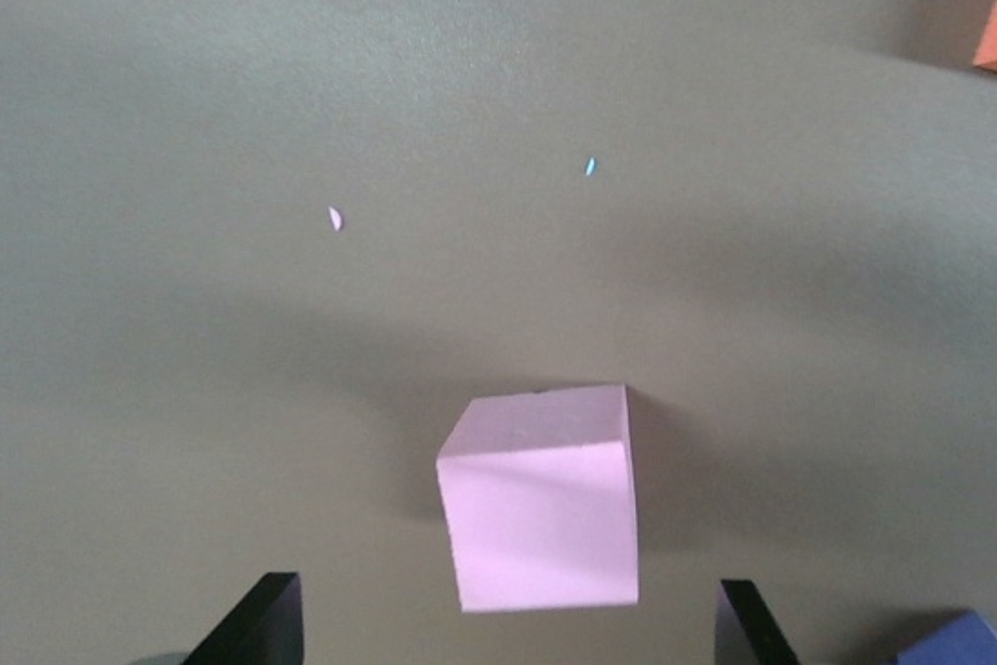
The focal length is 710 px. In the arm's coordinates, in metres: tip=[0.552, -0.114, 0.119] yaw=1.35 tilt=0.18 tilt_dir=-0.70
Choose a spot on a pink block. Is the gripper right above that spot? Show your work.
Pink block: at (534, 467)
Where the gripper would land: (540, 485)
Offset right in the picture ≈ -0.001 m
Offset up in the picture ≈ 0.006 m
Picture right, in the arm's axes = (cos(yaw), sin(yaw)) = (cos(1.35), sin(1.35)) = (0.219, 0.976)
Picture up, in the arm's axes = (-sin(yaw), cos(yaw)) = (-0.976, 0.219)
Move = offset right * picture right + offset up * picture up = -0.001 * (0.219, 0.976) + 0.006 * (-0.976, 0.219) = (-0.006, 0.000) m
Goal = tip + move = (0.552, -0.114) + (-0.006, 0.000) = (0.546, -0.114) m
Length of the move = sqrt((-0.006)^2 + 0.000^2) = 0.006 m
Lined up (within 0.02 m)? 0.006 < 0.02, so yes
